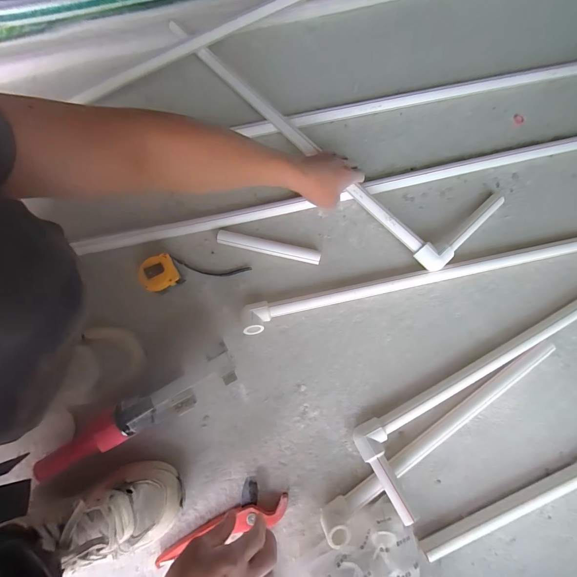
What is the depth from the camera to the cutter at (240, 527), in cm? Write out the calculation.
Edges: (156, 567), (256, 480)
Real span parallel to the image plane ≈ 20.5 cm
Span in pixels = √((256 - 156)² + (567 - 480)²) = 133 px
Focal length ≈ 300 px
Depth = focal length · real span / span in pixels = 300 · 20.5 / 133 = 46.2 cm
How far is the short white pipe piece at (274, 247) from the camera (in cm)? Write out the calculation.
Edges: (216, 236), (320, 258)
Real span parallel to the image plane ≈ 20.0 cm
Span in pixels = √((320 - 216)² + (258 - 236)²) = 106 px
Depth = focal length · real span / span in pixels = 300 · 20.0 / 106 = 56.6 cm
